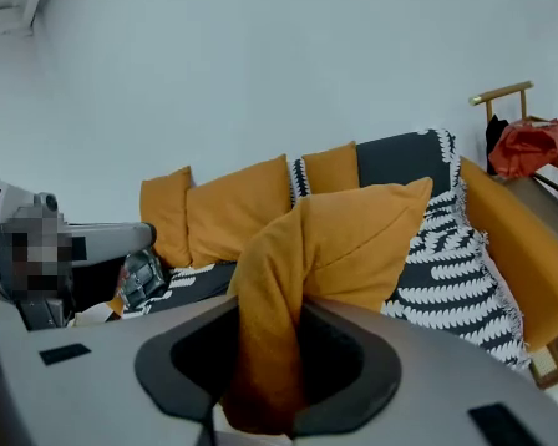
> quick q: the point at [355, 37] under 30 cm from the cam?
no
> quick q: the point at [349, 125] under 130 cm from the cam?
yes
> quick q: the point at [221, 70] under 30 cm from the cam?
no
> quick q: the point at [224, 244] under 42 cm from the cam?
no
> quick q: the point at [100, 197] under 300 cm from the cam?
yes
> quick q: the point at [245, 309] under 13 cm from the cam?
yes
